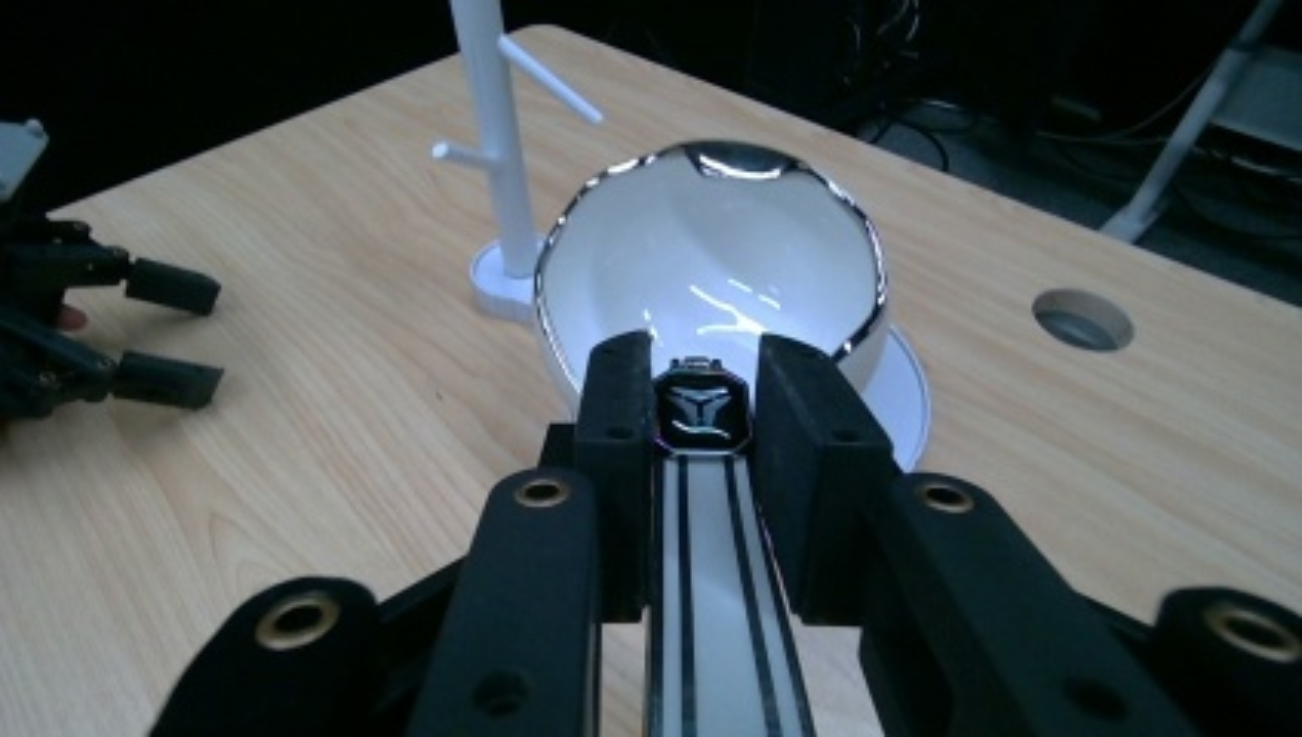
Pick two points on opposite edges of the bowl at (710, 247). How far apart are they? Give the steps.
Real span ≈ 12.9 cm
Opposite edges: (536, 283), (882, 257)
Span in the image = √((882 - 536)² + (283 - 257)²) = 347 px
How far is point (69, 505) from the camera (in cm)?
29.3
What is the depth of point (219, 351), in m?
0.36
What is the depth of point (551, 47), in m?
0.61
